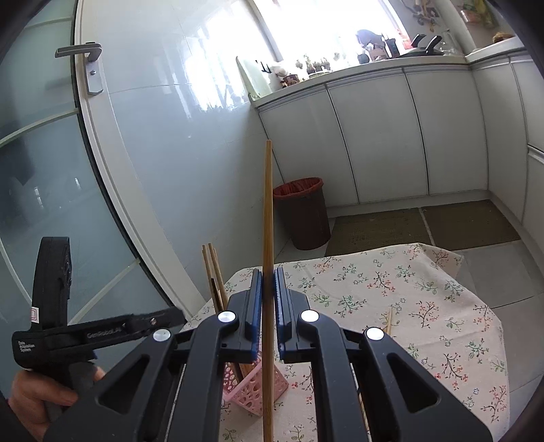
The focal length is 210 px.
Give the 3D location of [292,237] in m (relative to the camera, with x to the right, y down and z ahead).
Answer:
(0.124, 0.059, 1.043)

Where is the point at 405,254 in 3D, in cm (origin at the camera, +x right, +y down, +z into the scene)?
(27.9, 5.9, 35.8)

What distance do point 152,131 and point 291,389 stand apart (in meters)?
0.718

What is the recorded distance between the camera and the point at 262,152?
1.040 metres

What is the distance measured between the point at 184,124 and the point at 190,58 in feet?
1.190

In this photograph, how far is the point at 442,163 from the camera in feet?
2.377

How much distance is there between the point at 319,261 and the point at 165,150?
1.823 feet

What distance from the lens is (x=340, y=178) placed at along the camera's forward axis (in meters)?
1.036

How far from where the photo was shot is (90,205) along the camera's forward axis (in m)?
0.302

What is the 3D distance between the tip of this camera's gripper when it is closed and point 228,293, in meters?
0.396

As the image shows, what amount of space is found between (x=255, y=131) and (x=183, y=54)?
547 mm

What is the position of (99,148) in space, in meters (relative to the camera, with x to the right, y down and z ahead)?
(-0.343, -0.157, 0.302)

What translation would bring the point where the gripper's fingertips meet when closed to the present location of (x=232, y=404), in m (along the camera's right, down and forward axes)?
(-0.041, 0.164, 0.040)

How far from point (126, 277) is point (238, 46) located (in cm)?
134.1

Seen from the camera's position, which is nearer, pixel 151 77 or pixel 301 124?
pixel 151 77

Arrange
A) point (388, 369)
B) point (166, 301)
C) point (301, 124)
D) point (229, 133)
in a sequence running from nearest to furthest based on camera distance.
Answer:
point (388, 369) < point (166, 301) < point (229, 133) < point (301, 124)

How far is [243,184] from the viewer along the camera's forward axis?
894mm

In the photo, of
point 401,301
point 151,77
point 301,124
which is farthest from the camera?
point 301,124

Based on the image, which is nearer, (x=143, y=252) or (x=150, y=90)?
(x=143, y=252)

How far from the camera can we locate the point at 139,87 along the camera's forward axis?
0.471m

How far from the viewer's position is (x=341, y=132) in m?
0.905

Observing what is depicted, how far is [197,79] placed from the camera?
2.231ft

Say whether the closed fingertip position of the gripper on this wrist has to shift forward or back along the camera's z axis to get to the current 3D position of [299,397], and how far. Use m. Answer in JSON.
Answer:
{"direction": "forward", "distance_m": 0.083}

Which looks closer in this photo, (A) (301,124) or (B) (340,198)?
(A) (301,124)

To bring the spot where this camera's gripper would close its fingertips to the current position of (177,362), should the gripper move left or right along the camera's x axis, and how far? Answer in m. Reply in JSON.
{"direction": "left", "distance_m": 0.036}

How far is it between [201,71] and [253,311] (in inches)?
38.33

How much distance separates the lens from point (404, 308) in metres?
0.270
